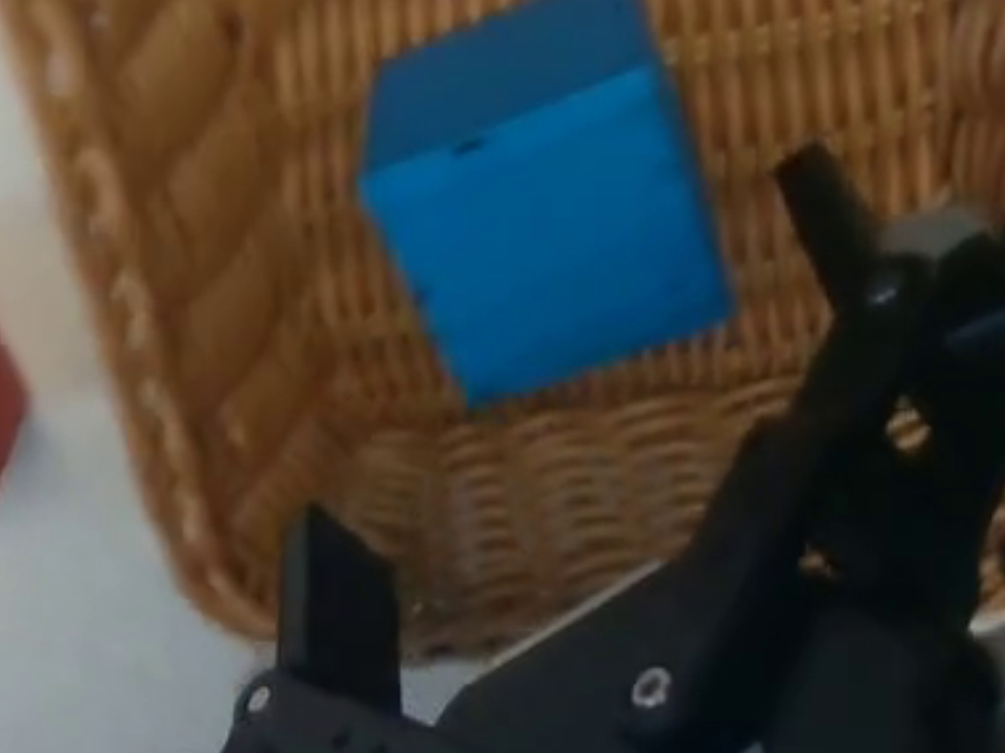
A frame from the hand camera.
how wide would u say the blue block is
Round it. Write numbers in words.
five centimetres
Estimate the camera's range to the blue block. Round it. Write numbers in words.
twenty-six centimetres
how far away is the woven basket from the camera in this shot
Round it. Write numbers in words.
thirty centimetres
